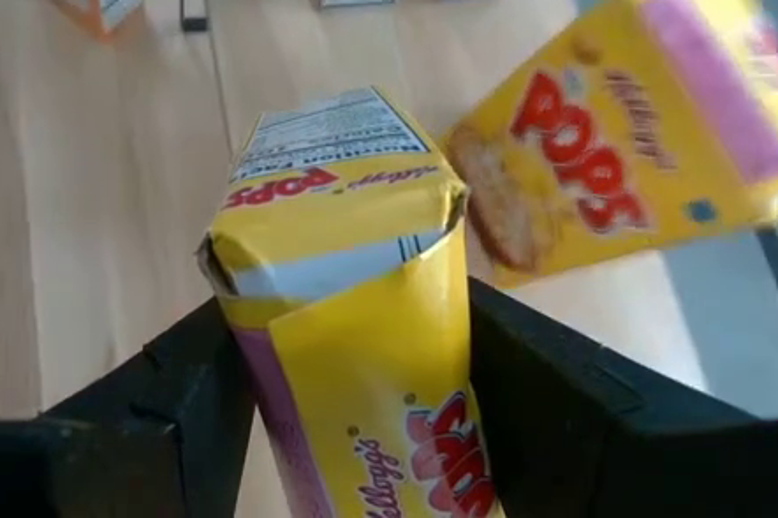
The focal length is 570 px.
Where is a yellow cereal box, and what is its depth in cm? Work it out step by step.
Position in the image: (655, 140)
Edges: (600, 5), (682, 240)
Span in the image = sqrt((682 - 600)**2 + (240 - 5)**2) = 249 px
Actual span ~ 7.1 cm
Depth = focal length * actual span / span in the image = 570 * 7.1 / 249 = 16.3 cm
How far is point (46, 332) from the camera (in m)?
0.345
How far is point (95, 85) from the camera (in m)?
0.394
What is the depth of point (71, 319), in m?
0.349
